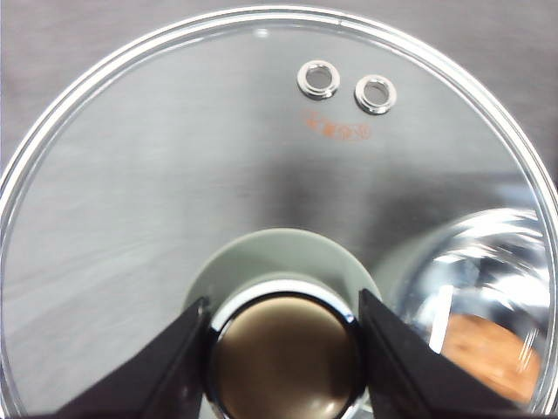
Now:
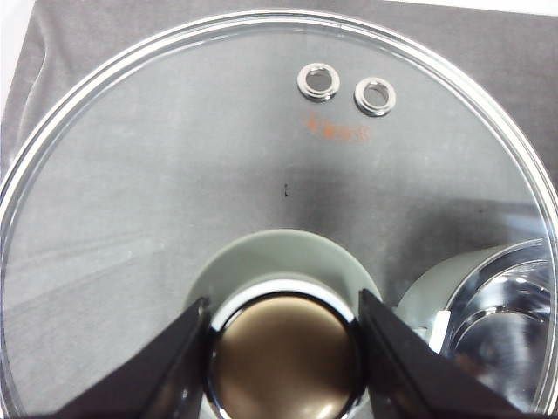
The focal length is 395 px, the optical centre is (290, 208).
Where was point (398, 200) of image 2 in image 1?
[356, 189]
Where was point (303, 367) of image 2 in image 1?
on the gripper
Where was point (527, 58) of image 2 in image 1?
[471, 35]
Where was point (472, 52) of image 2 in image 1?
[415, 35]
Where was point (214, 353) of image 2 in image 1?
on the gripper
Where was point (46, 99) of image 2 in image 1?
out of view
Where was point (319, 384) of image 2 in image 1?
on the gripper
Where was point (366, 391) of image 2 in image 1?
on the gripper
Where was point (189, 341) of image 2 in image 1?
on the gripper
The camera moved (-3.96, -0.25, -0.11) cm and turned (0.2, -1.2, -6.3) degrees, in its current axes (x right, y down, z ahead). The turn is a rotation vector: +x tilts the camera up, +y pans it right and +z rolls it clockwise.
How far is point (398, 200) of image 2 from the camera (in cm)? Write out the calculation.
In image 1: (356, 189)
Lens distortion: small
With the camera's turn undone = (356, 189) rotated by (-0.2, 1.2, 6.3) degrees = (366, 198)
Parallax in x = 366 - 398 = -32 px
Pixels from centre = 366 - 290 = 76 px
Depth = (focal length * move right - pixels from centre * move ahead) / parallax = (395 * (-3.96) - 76 * (-0.11)) / (-32) = (-1564.2 - (-8.36)) / (-32) = -1555.84 / (-32) = 48.6 cm
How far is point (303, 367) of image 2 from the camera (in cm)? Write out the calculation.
In image 1: it moves with the camera, so can't triangulate
Depth: about 8.1 cm
